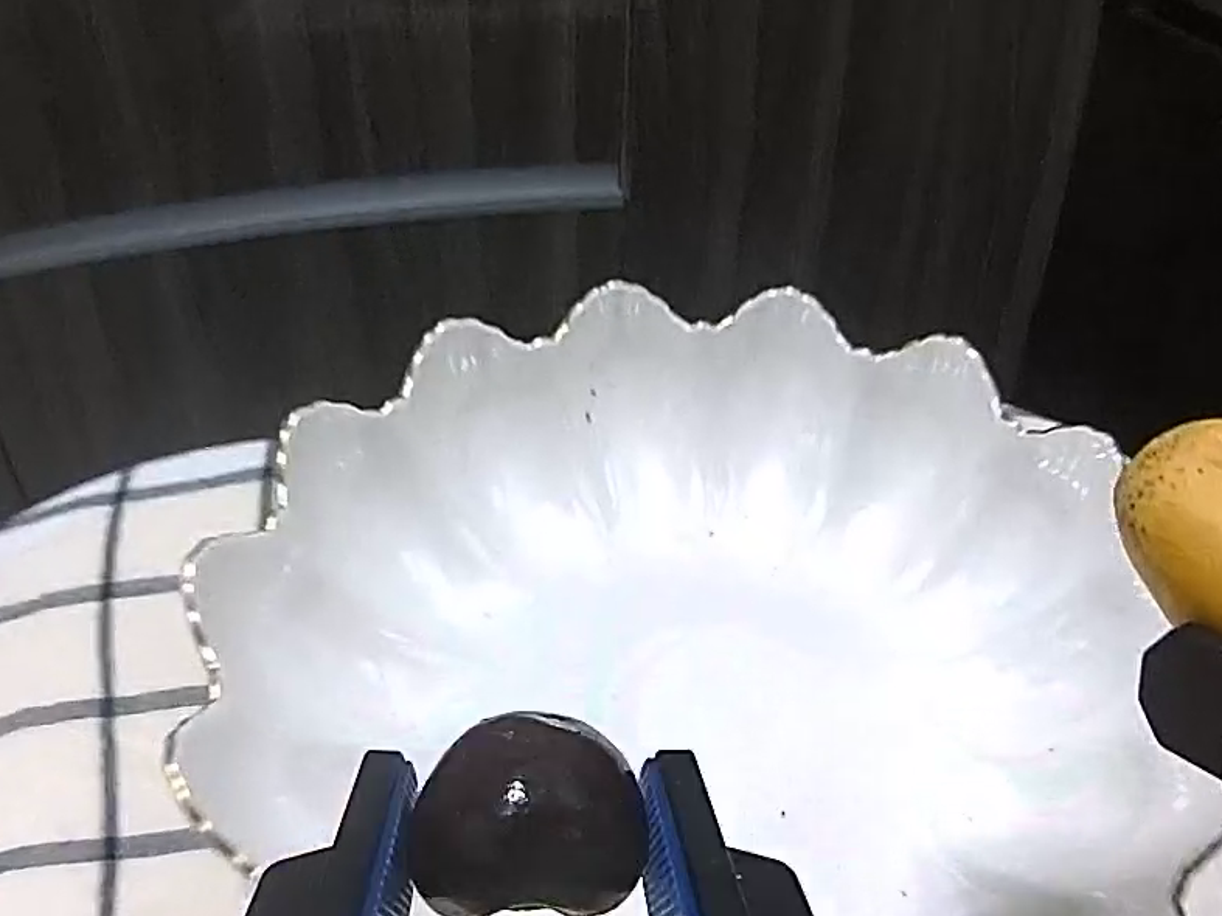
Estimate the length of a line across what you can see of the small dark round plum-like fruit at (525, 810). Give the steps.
True size ≈ 2.4 cm
Opposite edges: (523, 713), (528, 910)
Size in the image = √((528 − 523)² + (910 − 713)²) = 197 px
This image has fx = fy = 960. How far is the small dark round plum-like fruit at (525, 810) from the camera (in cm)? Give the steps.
Distance = focal length × true size ÷ size in the image = 960 × 2.4 ÷ 197 = 11.7 cm
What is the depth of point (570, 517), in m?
0.332
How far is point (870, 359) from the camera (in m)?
0.319
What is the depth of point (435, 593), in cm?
30.4
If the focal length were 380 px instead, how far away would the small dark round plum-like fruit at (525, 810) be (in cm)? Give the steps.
Distance = focal length × true size ÷ size in the image = 380 × 2.4 ÷ 197 = 4.6 cm
